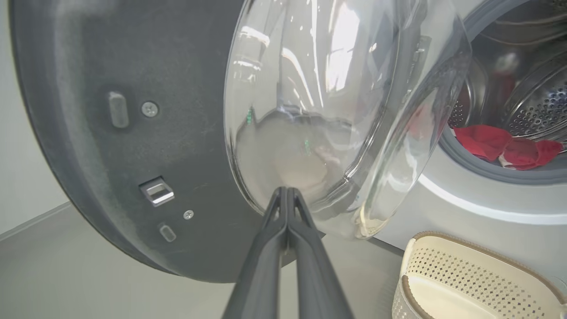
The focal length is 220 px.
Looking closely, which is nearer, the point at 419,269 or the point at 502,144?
the point at 502,144

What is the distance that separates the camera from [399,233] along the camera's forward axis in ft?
1.848

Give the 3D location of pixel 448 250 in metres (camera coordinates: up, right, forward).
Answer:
(-0.181, 0.380, 0.489)

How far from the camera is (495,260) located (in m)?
0.445

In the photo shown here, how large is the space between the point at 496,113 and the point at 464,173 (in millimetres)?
336

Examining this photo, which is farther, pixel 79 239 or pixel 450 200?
pixel 79 239

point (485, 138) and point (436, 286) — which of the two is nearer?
point (485, 138)

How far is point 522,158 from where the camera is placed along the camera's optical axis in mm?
393

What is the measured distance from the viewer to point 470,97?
0.592 metres

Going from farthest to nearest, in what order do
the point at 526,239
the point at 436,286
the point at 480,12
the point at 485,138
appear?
1. the point at 436,286
2. the point at 485,138
3. the point at 526,239
4. the point at 480,12

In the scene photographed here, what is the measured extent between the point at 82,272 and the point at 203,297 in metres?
0.338

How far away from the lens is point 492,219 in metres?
0.421

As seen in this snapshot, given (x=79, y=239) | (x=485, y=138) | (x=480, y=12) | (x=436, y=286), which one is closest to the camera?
(x=480, y=12)

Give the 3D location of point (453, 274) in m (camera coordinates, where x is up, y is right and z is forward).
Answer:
(-0.249, 0.409, 0.509)

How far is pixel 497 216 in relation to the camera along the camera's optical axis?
0.416m

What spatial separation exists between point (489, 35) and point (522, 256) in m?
0.533

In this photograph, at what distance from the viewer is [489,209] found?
16.81 inches

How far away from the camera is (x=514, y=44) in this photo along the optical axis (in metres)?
0.505

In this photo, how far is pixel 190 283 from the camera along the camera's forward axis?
0.530 m

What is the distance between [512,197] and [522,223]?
0.174ft

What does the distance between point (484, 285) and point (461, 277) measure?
0.045m

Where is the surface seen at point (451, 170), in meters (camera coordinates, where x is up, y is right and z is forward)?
(0.004, 0.346, 0.441)

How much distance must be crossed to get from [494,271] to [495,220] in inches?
5.14
